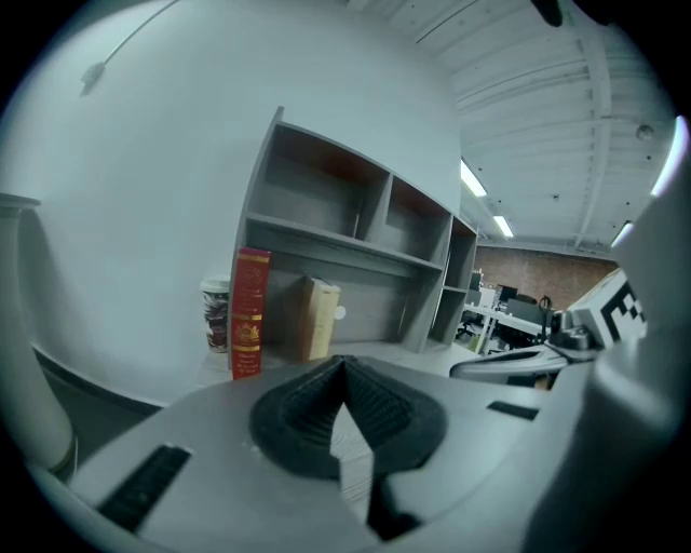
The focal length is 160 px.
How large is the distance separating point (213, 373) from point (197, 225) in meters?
0.34

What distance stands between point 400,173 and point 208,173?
618mm

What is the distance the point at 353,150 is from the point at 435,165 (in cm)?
57.7

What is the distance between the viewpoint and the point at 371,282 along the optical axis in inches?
22.35

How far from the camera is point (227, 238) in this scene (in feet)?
1.12

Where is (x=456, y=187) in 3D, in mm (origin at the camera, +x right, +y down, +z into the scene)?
(614, -500, 740)

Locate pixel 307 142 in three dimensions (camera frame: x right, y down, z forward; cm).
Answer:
(-8.6, -30.0, 29.6)

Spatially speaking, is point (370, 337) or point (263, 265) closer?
point (263, 265)

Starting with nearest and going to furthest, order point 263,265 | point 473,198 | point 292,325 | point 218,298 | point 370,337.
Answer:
point 263,265
point 218,298
point 292,325
point 370,337
point 473,198

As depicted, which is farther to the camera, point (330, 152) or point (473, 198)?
point (473, 198)

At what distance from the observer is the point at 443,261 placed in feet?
1.72

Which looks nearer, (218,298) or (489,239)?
(218,298)

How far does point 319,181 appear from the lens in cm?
42.1

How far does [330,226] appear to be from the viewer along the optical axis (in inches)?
18.15

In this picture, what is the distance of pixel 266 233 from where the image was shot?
376 mm

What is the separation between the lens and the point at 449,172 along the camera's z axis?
2.292ft

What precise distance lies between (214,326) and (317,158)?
1.570 feet

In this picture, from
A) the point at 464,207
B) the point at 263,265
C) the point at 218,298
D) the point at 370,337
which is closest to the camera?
the point at 263,265

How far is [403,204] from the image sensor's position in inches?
21.33

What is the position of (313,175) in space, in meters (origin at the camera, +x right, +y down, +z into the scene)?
(-0.091, -0.285, 0.410)

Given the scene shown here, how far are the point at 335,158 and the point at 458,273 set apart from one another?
716 millimetres

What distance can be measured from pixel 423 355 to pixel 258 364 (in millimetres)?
557

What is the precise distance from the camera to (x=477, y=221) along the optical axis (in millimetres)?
3511
